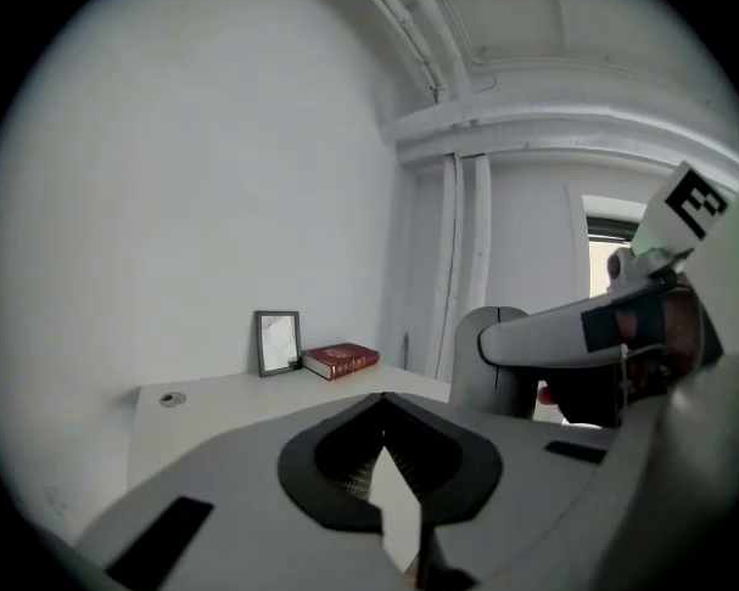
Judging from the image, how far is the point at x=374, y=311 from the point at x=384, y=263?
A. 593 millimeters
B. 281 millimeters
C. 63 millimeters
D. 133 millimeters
B.
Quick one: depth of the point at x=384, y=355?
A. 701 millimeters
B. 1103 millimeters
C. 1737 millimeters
B.
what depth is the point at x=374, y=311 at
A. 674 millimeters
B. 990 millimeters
B.
